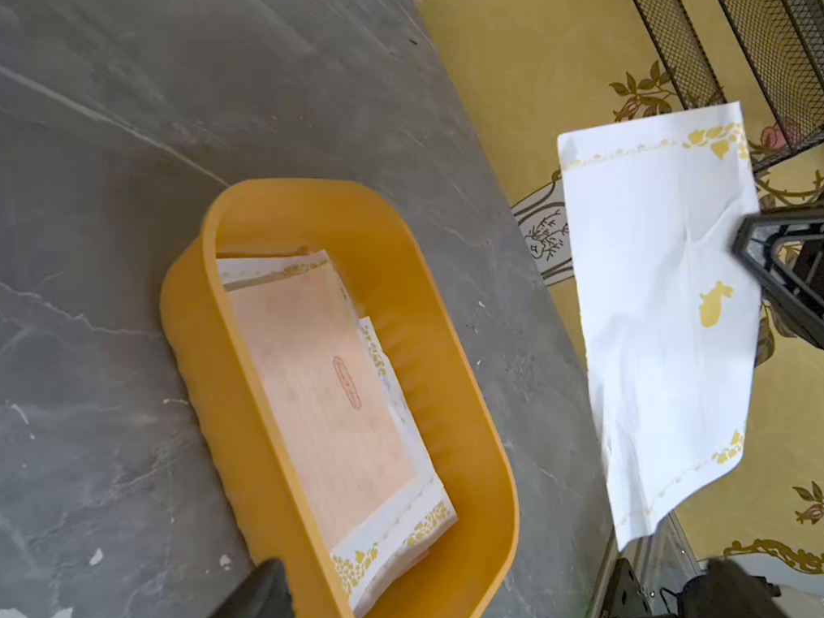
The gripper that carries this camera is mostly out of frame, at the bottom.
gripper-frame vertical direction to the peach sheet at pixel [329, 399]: down
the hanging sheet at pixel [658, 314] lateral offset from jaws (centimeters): 6.1 to the right
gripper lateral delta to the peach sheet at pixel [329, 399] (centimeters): 9.4 to the left
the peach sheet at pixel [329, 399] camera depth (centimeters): 32.0
